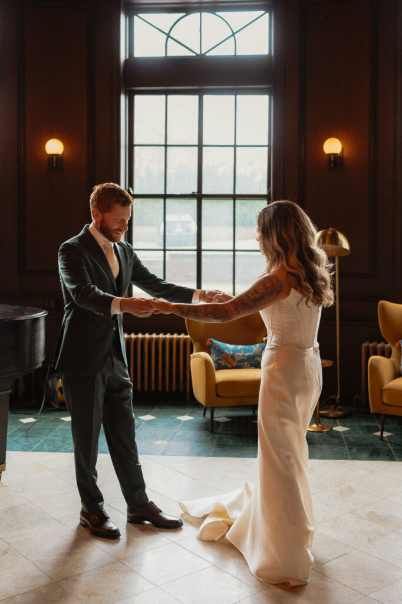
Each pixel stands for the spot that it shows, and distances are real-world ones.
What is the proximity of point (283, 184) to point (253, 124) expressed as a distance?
780 mm

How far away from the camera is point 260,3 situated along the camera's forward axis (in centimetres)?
595

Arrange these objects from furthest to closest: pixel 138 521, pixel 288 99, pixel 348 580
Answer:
pixel 288 99, pixel 138 521, pixel 348 580

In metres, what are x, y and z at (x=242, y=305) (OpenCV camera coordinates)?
(0.17, 0.02, 2.49)

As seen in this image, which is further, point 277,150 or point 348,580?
point 277,150

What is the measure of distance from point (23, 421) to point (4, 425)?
6.02ft

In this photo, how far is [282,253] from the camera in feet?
8.10

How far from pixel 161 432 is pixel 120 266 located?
7.03ft

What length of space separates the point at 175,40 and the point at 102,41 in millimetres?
744

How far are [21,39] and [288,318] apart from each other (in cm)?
473

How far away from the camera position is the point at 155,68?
596 centimetres

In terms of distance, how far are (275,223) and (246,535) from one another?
1.38 meters

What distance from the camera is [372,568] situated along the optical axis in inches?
99.8

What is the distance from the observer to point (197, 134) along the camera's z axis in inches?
241

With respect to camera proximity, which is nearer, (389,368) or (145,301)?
(145,301)

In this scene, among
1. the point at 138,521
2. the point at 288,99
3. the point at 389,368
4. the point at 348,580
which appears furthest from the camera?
the point at 288,99

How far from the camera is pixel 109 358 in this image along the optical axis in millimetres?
2863

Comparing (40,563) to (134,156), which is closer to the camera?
(40,563)

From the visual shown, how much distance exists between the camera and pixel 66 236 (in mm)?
5918

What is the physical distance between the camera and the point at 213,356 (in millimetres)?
5086

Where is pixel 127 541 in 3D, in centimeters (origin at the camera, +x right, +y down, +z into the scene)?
(-34, 111, 278)

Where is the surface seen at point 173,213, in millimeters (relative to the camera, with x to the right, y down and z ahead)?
(-282, -911, 6160)

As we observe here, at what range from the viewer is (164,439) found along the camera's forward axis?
4.56m
